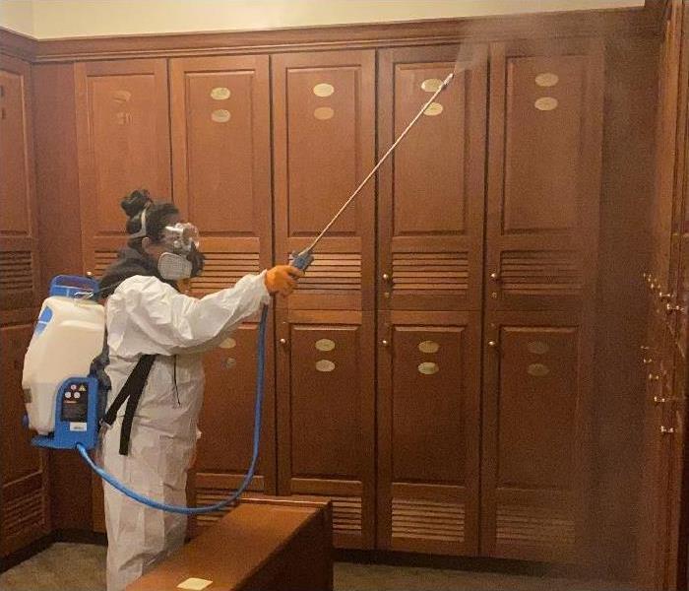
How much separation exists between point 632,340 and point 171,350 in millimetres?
1618

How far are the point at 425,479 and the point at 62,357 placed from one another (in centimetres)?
143

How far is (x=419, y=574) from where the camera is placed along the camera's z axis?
2.89 meters

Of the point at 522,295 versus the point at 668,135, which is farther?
the point at 522,295

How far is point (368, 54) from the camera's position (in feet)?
9.11

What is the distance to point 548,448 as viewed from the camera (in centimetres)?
277

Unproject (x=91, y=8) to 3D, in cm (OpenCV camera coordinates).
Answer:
(-105, -119, 315)

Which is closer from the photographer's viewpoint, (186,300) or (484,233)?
(186,300)

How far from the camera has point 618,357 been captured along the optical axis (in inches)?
107

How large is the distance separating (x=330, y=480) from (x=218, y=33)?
1.75 metres

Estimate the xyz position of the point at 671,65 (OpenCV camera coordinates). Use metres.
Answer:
(0.88, -0.62, 2.05)

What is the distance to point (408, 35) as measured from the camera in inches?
108

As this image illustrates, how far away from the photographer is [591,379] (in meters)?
2.72

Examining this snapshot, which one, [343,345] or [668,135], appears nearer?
[668,135]

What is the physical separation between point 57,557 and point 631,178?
8.66 ft

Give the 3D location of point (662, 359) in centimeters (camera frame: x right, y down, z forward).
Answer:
(80, 16, 190)

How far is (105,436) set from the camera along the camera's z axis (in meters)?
2.18

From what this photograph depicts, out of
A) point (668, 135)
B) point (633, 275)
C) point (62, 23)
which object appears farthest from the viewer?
point (62, 23)

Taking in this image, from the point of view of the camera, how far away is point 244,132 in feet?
9.50

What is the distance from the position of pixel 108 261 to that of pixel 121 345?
0.98 meters

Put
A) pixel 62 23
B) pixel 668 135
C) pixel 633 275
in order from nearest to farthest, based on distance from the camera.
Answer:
pixel 668 135 < pixel 633 275 < pixel 62 23

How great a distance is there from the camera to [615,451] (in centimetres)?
275

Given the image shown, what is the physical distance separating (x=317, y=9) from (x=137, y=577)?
2.14 metres
